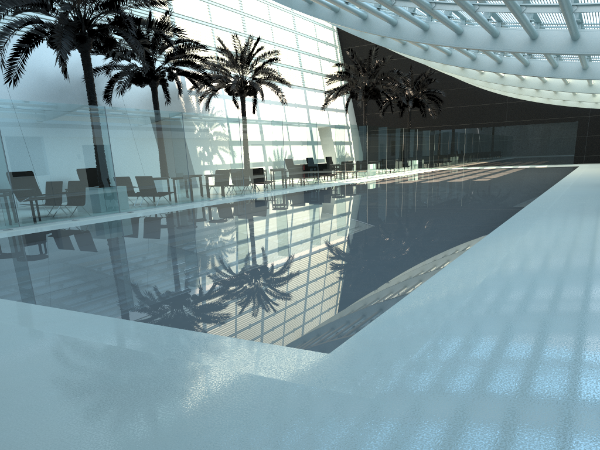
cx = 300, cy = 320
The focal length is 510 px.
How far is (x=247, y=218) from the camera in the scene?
1150 cm

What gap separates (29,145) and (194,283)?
27.0 ft

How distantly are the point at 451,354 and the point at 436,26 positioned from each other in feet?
45.6

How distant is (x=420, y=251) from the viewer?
6.92 meters

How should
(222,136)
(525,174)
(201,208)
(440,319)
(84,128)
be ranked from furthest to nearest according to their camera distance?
1. (525,174)
2. (222,136)
3. (201,208)
4. (84,128)
5. (440,319)

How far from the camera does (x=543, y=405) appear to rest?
8.40 ft

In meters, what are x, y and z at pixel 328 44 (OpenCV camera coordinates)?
(2.13, -20.62, 38.28)

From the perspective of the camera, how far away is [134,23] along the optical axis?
12.3 m

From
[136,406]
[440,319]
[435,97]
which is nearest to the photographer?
[136,406]

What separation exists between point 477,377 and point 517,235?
546 centimetres

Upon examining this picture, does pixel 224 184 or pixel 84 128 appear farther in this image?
pixel 224 184

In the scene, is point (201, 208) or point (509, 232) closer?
point (509, 232)

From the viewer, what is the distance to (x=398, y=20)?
47.6 feet

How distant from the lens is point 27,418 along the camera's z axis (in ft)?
8.74

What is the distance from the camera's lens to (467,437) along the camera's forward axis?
2.31 meters

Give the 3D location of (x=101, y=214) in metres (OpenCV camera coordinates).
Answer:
(-5.13, -2.73, 13.17)

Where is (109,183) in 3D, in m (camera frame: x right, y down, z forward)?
(-4.95, -3.54, 13.27)

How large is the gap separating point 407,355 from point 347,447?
1193 millimetres

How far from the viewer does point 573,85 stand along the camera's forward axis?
2291cm

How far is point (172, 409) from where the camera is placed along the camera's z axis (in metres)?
2.68

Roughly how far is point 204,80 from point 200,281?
56.0ft

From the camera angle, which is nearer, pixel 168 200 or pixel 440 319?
pixel 440 319

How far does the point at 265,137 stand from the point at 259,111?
12.2 m
